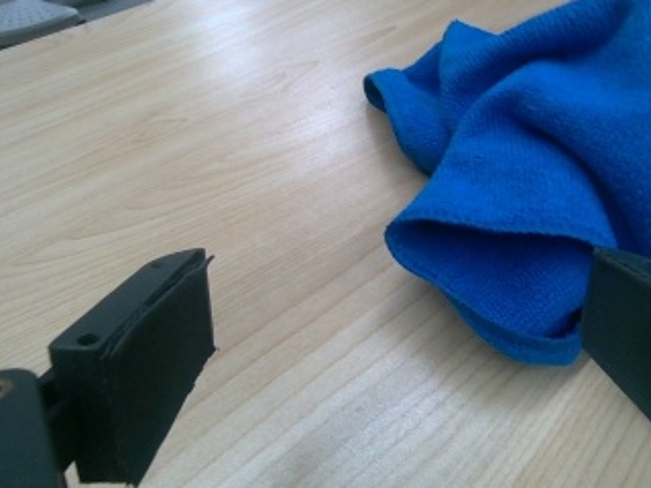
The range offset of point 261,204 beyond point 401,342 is 54 mm.
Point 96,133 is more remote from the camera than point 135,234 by 56 mm.
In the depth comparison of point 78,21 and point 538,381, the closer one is point 538,381.
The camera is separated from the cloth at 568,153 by 146 mm.
